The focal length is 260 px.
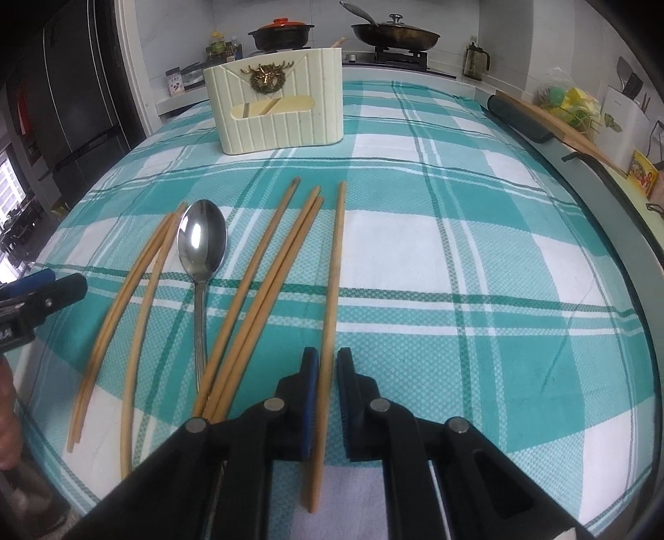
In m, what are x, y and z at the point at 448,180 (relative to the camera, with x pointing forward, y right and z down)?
(0.220, 0.122, -0.108)

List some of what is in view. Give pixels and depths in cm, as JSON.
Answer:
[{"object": "single chopstick", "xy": [334, 282], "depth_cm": 15.2}, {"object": "spoon", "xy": [202, 245], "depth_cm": 15.5}, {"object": "cream holder", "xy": [278, 112], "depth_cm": 23.2}]

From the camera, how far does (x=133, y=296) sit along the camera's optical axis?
153 millimetres

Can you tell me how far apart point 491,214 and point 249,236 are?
0.207 meters

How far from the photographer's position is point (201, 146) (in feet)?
1.028

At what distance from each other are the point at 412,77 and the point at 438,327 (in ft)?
2.301

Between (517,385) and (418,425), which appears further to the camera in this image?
(517,385)

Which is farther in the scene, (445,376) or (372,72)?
(372,72)

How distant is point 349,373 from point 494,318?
10.1cm

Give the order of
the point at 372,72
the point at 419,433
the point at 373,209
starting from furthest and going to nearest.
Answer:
the point at 372,72
the point at 373,209
the point at 419,433

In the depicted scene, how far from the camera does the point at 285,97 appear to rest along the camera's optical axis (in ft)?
0.714

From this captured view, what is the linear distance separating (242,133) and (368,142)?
0.153 metres

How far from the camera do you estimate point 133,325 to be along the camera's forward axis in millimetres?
138

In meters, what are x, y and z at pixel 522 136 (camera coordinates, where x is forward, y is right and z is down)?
(0.319, 0.380, -0.293)

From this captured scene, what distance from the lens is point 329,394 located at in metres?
0.113

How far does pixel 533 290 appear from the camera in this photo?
0.140 meters

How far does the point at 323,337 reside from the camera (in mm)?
131

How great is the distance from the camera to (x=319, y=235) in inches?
6.98
